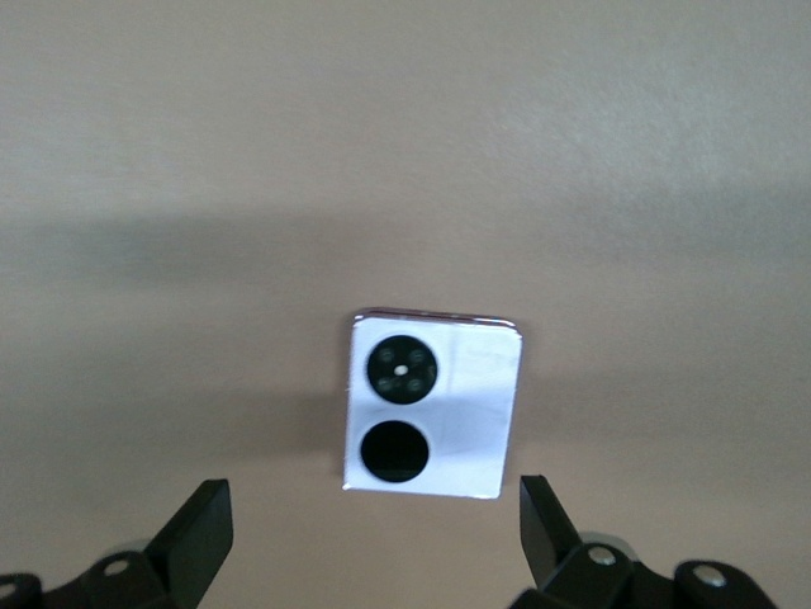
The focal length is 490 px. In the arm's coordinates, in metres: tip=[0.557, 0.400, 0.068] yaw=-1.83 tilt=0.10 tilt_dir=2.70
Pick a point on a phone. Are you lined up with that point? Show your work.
Phone: pixel (434, 404)
Going straight down, the gripper lands at: (384, 419)
Gap right in the image ≈ 0.022 m
Gap up in the image ≈ 0.007 m
Image right, in the arm's axes = (cos(yaw), sin(yaw)) = (cos(-1.83), sin(-1.83)) = (-0.256, -0.967)
Image up, in the arm's axes = (-sin(yaw), cos(yaw)) = (0.967, -0.256)
Move = gap right × image right + gap up × image up = 0.022 × (-0.256, -0.967) + 0.007 × (0.967, -0.256) = (0.001, -0.023) m
New position = tip + move = (0.557, 0.400) + (0.001, -0.023) = (0.558, 0.377) m
Length of the move = √(0.001² + (-0.023)²) = 0.023 m
Lined up (within 0.02 m)? 0.023 ≥ 0.02, so no
